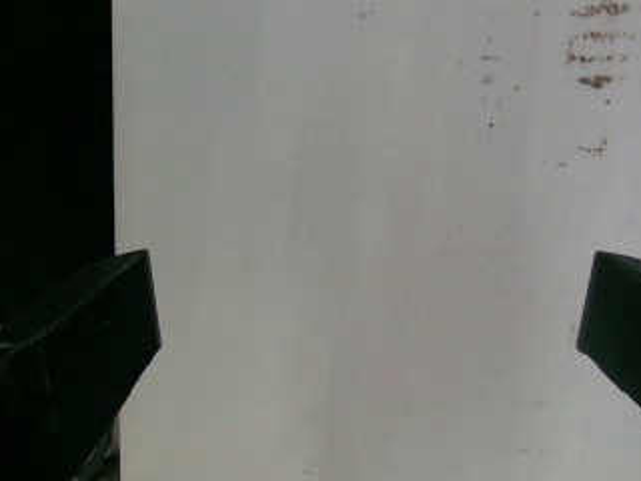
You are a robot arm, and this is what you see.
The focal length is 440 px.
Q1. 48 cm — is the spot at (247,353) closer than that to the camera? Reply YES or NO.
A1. YES

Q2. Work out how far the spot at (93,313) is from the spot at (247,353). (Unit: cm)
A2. 16

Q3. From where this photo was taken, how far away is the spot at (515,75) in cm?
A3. 21

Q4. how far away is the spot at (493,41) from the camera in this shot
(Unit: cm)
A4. 21

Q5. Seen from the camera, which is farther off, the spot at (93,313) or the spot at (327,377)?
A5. spot at (327,377)

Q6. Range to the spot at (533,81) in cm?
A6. 21

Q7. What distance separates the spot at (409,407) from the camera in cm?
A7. 23

